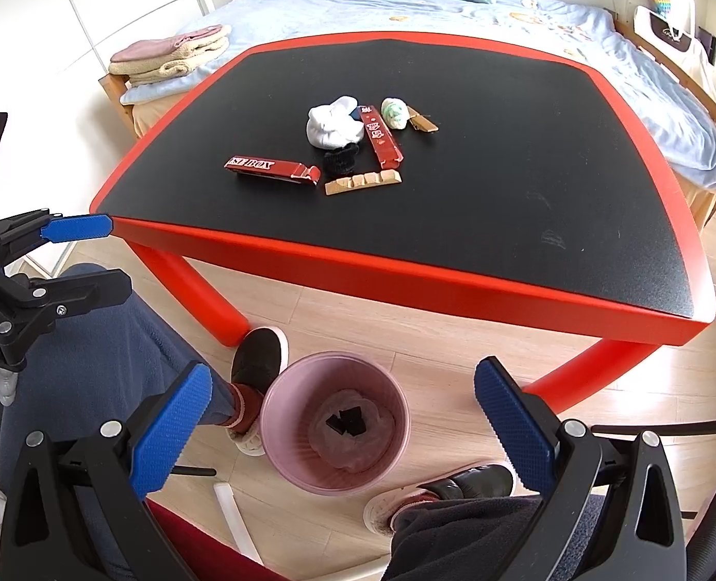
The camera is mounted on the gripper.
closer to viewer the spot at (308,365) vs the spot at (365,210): the spot at (365,210)
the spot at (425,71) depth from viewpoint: 0.340 meters
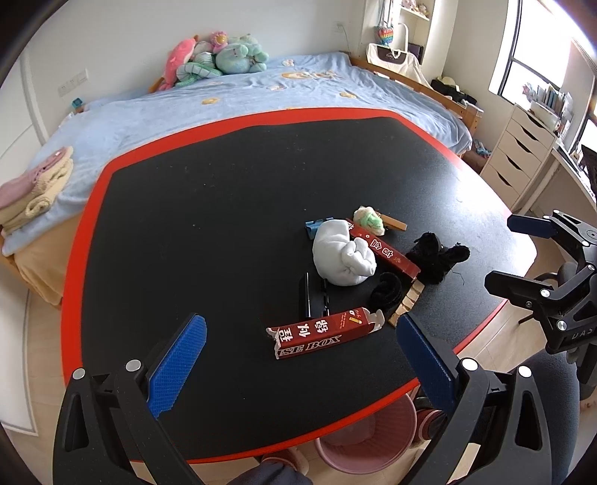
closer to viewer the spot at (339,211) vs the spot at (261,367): the spot at (261,367)
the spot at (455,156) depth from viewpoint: 0.389 meters
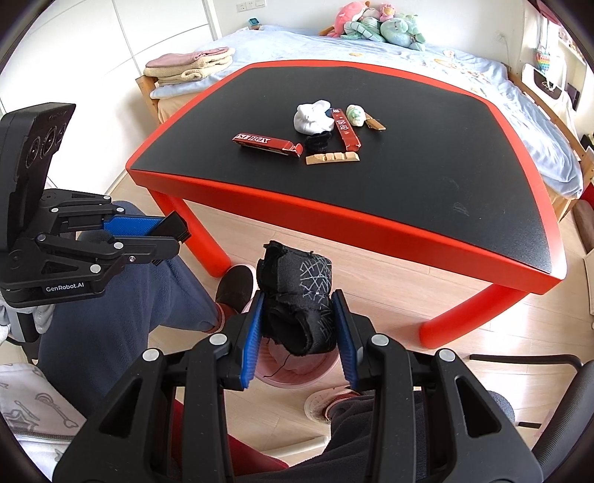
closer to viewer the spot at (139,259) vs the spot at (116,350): the spot at (139,259)
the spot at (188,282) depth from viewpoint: 0.326 meters
